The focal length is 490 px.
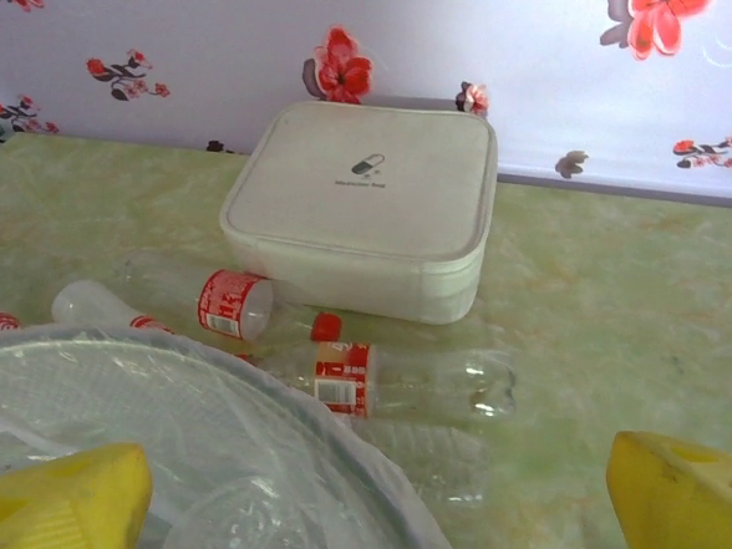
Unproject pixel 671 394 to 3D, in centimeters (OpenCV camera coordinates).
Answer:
(26.8, 10.5, 42.0)

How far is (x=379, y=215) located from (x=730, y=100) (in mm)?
378

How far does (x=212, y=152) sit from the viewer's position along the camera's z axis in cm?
68.3

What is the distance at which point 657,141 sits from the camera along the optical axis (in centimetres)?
53.4

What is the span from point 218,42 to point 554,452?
0.569 m

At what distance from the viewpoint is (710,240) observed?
0.522 m

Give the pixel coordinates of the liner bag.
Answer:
(217, 446)

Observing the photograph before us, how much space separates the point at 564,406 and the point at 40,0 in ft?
2.466

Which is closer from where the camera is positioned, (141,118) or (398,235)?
(398,235)

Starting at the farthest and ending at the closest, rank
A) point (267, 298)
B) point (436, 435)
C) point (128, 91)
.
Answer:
point (128, 91) → point (267, 298) → point (436, 435)

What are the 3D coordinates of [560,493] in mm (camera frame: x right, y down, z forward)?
(153, 172, 378)

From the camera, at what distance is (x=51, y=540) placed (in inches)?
2.69

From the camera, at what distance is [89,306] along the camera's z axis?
0.454m

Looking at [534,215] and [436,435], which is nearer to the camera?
[436,435]

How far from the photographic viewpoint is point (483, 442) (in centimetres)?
40.7

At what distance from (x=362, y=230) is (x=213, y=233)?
229 millimetres

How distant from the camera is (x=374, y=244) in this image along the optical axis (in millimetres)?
432

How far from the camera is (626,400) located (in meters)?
0.420
